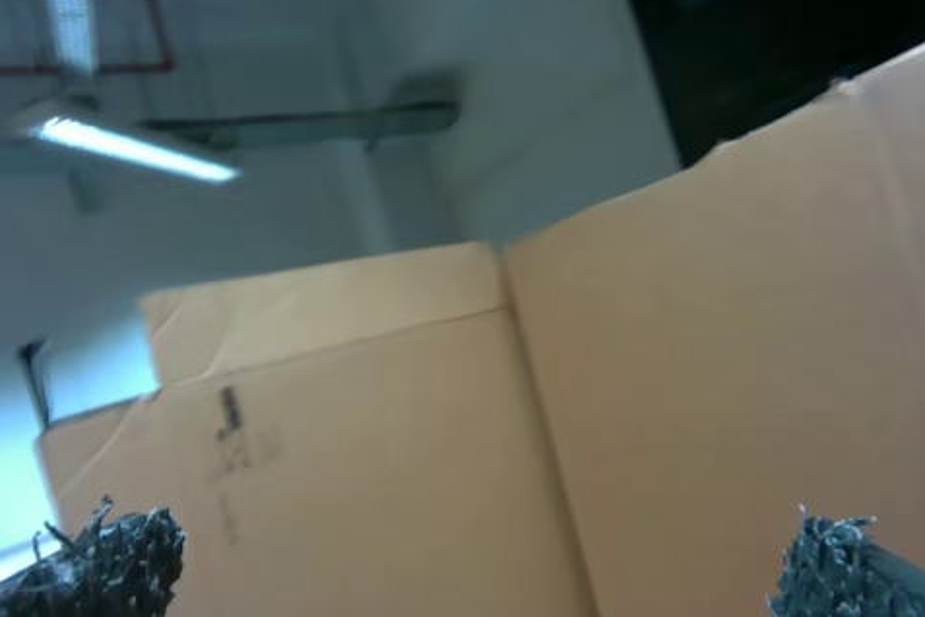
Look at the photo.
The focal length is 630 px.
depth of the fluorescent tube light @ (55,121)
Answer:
Approximately 294.5 cm
